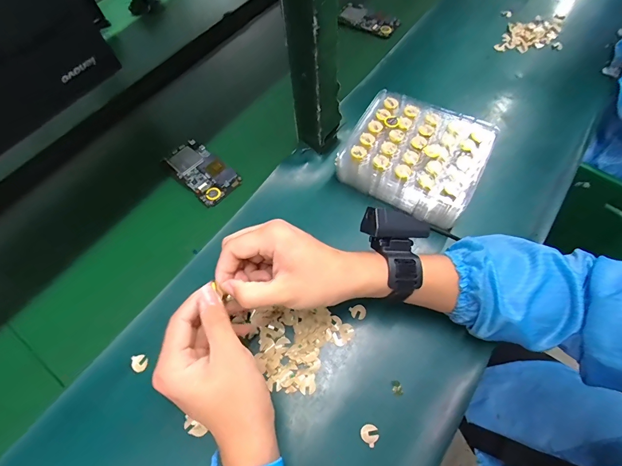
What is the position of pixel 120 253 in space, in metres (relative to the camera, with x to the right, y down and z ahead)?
(-0.333, 0.037, 0.603)

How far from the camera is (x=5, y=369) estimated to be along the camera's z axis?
46.6cm

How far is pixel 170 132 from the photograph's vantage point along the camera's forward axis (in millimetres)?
642

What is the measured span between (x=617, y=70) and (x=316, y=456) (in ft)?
2.473

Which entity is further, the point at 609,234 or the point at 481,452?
the point at 609,234

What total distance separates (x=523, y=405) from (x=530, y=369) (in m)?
0.052

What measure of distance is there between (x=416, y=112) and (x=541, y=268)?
257mm

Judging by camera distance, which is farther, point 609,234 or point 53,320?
point 609,234

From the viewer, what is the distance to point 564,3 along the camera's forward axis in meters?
0.720

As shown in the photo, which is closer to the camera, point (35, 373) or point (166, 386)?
point (166, 386)

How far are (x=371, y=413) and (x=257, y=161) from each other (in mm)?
464

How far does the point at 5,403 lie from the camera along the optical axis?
0.450m

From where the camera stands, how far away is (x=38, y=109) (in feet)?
1.513

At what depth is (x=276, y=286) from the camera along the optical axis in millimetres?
305

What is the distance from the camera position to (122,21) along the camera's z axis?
0.708 metres

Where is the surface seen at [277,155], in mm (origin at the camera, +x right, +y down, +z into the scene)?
(-61, -142, 627)

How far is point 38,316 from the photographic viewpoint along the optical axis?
1.669 feet

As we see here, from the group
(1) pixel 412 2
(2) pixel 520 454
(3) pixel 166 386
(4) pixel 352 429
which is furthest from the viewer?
(1) pixel 412 2

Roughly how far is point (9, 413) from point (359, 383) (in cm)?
46.0

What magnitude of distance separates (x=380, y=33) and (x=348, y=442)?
2.234 feet

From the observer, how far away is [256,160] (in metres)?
0.635

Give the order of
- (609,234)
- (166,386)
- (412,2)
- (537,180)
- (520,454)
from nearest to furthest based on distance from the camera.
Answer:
(166,386)
(520,454)
(537,180)
(609,234)
(412,2)

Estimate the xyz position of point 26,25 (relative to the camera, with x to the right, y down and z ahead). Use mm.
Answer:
(-349, -256, 436)
